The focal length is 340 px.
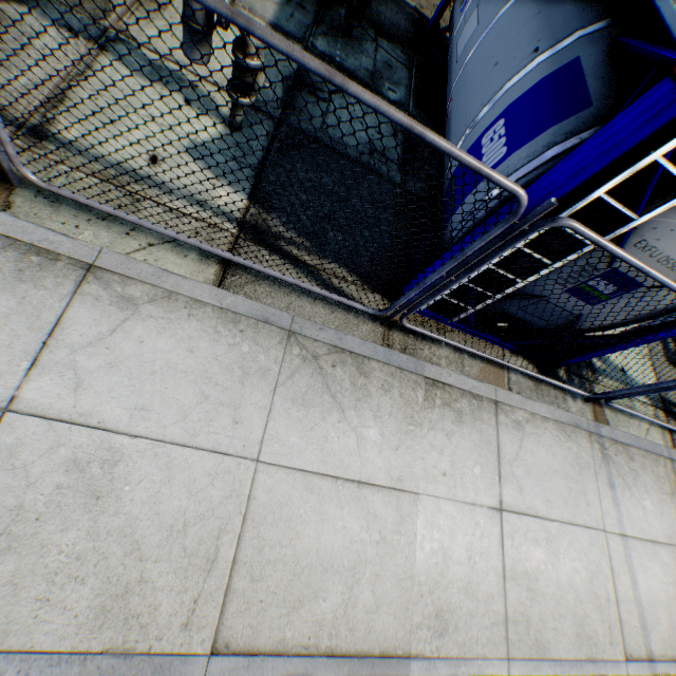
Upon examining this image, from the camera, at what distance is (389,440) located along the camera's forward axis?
3.66 meters

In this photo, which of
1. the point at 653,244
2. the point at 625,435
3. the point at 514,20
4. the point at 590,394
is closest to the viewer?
the point at 653,244

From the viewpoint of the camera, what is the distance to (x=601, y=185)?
2484 millimetres

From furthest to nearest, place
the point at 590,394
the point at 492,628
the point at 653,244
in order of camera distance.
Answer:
1. the point at 590,394
2. the point at 492,628
3. the point at 653,244

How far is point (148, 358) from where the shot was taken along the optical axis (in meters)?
2.95

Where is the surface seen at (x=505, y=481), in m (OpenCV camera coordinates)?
(2.05, 1.75, 4.14)

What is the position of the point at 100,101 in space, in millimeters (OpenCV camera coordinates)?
(-2518, -2507, 3590)

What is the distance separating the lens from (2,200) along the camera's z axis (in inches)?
114

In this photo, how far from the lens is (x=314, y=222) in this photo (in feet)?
14.0

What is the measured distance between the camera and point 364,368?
3.84 metres

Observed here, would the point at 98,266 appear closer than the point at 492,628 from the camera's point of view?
Yes

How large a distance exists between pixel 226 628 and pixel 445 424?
9.35ft

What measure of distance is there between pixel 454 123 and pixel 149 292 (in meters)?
4.51

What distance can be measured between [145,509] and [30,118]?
12.3ft

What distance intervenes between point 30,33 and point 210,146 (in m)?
1.98

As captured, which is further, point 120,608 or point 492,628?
point 492,628

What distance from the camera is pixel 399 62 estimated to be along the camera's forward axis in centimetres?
651

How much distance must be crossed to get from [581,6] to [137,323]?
5273 mm

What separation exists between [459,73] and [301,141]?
8.62 feet

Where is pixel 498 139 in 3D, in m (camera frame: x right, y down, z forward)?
(1.65, -2.04, 3.49)

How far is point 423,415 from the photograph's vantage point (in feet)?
13.0

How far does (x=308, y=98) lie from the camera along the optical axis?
5023mm

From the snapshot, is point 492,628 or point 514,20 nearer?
point 492,628
